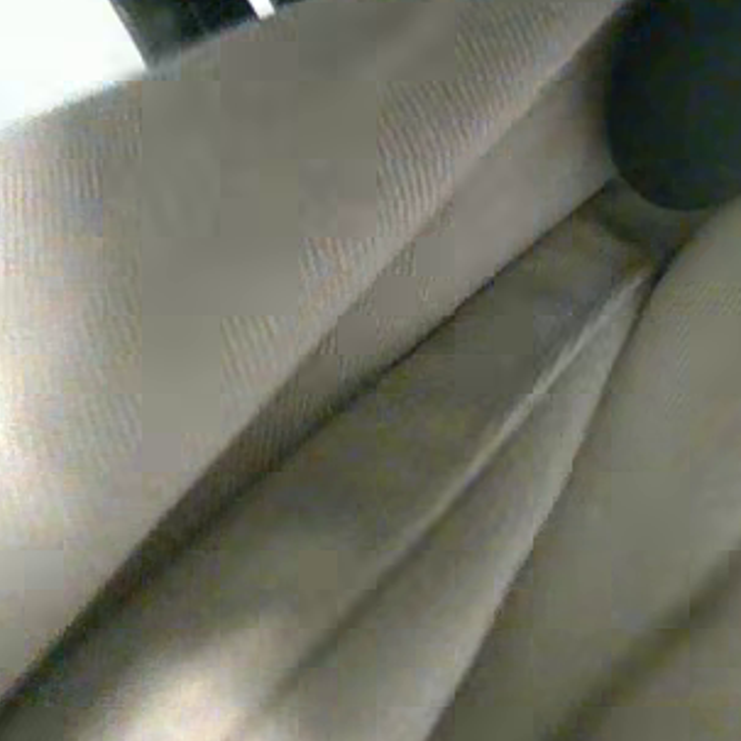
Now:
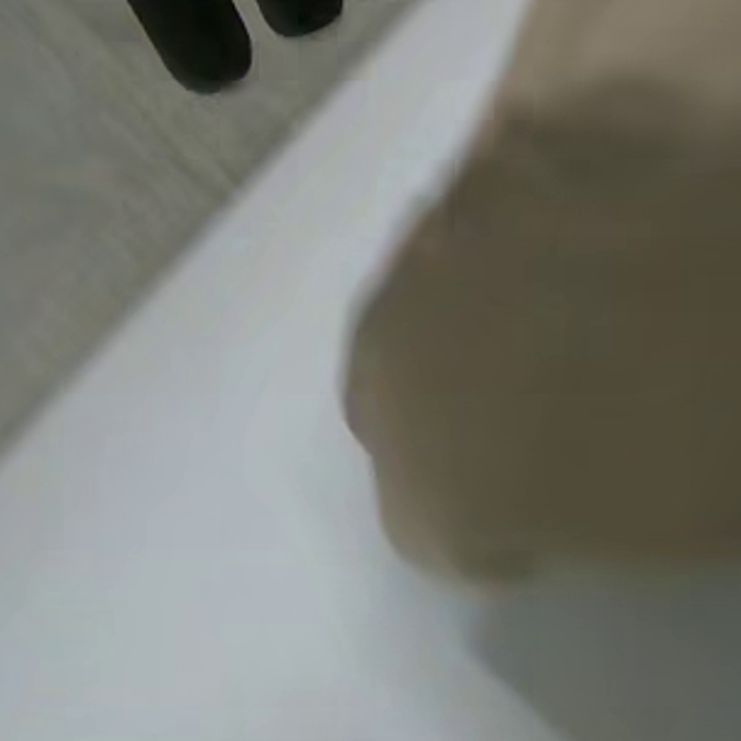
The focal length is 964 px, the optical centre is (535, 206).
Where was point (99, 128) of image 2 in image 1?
out of view
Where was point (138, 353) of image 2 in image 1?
out of view
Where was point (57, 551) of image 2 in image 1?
out of view
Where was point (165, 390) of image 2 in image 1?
out of view
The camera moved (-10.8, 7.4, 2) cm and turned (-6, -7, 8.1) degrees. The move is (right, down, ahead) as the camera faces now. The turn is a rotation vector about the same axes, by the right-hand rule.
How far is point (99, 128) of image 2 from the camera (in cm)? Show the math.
Match in image 1: out of view, so can't triangulate
Depth ≈ 52.4 cm
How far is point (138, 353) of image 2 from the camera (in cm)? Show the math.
Match in image 1: out of view, so can't triangulate
Depth ≈ 49.9 cm
